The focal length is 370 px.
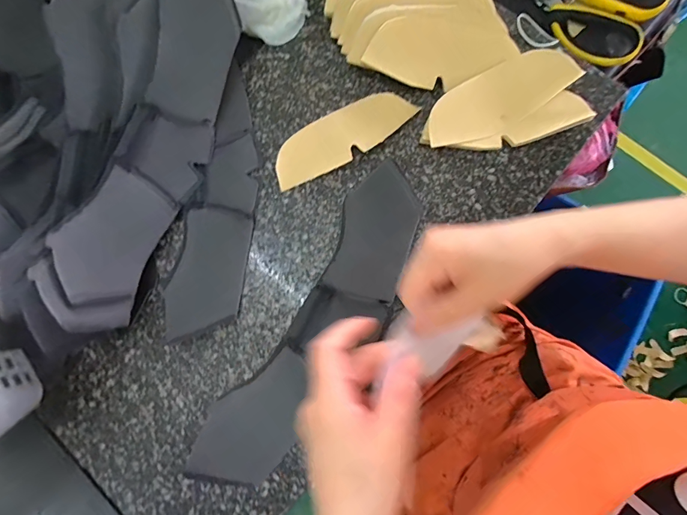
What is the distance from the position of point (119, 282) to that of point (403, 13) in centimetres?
37.8

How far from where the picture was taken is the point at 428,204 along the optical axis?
1.242 ft

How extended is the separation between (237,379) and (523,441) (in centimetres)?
25.2

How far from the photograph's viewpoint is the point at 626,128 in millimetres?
1380

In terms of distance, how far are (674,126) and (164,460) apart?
178.8 centimetres

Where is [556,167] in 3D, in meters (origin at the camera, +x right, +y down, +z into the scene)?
(0.221, -0.094, 0.381)

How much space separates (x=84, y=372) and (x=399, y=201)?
0.351 m

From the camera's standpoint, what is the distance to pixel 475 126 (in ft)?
1.248

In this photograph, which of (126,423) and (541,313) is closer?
(126,423)

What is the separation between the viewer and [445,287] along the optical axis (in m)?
0.266

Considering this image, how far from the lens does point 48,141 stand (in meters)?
0.345

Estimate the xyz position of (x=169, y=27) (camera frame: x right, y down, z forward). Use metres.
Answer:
(-0.158, -0.208, 0.333)

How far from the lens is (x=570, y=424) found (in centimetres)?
23.8

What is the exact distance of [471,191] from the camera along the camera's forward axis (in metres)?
0.379

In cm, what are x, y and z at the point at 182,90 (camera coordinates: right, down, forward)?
(-15.7, -16.3, 35.9)

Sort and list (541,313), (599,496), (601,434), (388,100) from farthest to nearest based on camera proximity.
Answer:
(541,313), (388,100), (601,434), (599,496)

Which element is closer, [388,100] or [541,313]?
[388,100]

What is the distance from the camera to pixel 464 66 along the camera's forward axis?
38.2cm

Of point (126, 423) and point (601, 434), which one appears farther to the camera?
point (126, 423)

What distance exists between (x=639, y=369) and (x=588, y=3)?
3.255 ft

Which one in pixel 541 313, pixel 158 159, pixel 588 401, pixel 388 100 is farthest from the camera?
pixel 541 313

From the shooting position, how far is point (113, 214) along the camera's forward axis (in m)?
0.333

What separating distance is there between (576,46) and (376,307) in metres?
0.375
